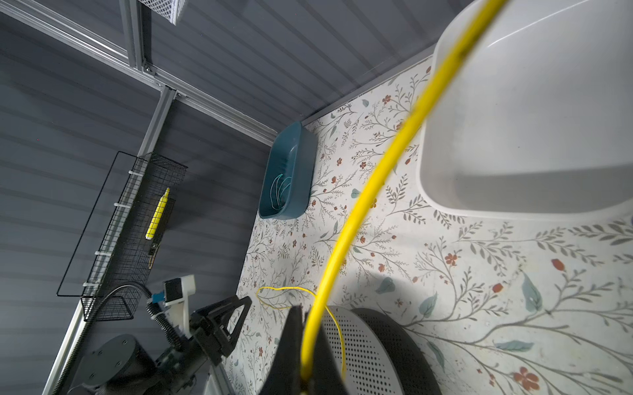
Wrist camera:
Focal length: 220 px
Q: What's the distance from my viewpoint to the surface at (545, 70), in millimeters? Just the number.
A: 238
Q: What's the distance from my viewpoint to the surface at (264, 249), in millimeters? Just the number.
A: 660
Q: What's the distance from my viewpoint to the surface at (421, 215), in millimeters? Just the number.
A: 306
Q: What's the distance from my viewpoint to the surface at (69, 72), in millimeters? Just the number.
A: 581
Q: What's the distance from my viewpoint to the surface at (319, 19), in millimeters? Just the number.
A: 406
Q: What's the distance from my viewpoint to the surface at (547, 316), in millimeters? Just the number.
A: 191
